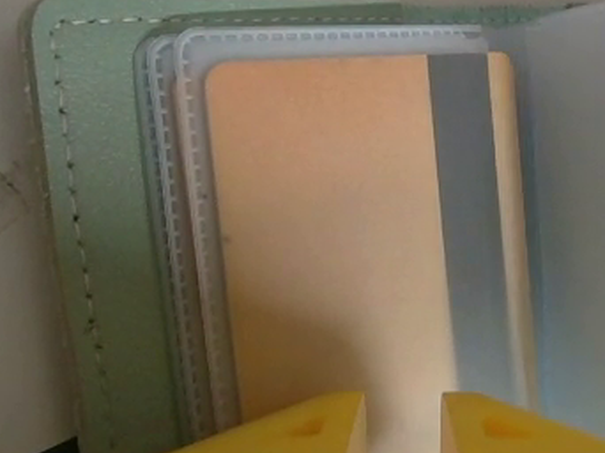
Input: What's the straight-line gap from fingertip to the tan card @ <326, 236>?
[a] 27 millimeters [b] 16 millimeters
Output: [a] 27 millimeters
